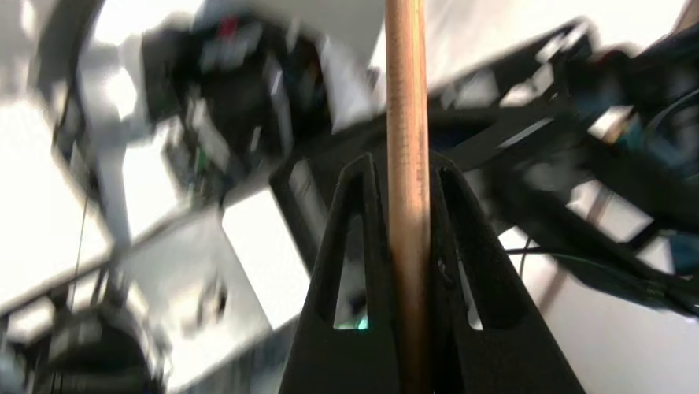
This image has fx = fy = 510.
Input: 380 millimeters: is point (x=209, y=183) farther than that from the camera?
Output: Yes.
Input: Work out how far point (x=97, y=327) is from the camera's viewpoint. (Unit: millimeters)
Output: ~424 millimeters.
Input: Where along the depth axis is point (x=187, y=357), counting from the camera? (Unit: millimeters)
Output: ~498 millimeters.
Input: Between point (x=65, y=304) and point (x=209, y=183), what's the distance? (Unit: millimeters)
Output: ~455 millimeters.
